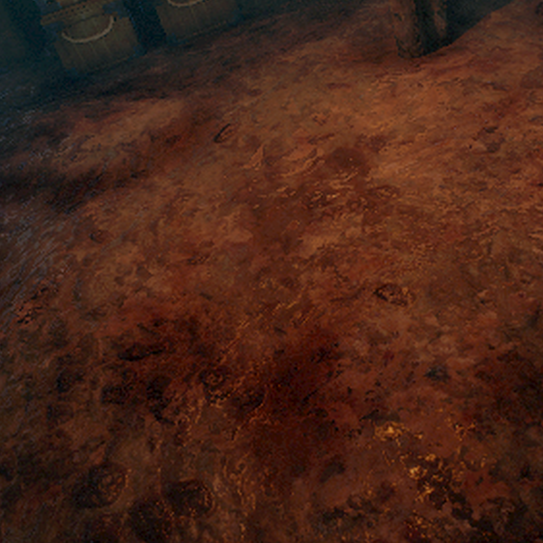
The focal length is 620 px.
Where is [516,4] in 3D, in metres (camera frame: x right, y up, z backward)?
(2.27, 2.47, -5.32)

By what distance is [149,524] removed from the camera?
2689mm

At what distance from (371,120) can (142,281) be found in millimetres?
2076

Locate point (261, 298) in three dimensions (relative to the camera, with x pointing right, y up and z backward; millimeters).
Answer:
(-49, -123, -3533)

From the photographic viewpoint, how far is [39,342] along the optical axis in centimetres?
367

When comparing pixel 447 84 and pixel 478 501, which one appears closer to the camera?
pixel 478 501

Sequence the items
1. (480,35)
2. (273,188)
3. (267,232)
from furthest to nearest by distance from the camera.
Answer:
1. (480,35)
2. (273,188)
3. (267,232)

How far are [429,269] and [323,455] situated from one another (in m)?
1.16

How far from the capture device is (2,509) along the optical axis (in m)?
2.92

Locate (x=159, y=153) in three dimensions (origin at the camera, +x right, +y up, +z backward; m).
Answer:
(-0.97, 1.05, -5.30)

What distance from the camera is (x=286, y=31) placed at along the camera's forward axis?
6.60 meters

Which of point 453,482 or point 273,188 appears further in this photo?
point 273,188

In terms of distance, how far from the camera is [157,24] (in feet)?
27.2

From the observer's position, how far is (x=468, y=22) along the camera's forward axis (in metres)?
5.42

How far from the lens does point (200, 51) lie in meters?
6.94

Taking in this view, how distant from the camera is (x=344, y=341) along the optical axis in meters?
3.13

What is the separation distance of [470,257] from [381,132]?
1.51 meters

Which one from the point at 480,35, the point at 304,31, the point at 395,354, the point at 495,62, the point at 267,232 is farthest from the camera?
the point at 304,31

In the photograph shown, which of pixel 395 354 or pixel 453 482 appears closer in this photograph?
pixel 453 482

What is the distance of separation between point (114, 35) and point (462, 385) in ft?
20.2

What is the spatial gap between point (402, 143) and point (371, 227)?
868 mm

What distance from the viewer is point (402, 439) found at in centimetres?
265

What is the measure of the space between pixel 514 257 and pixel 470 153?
1009mm
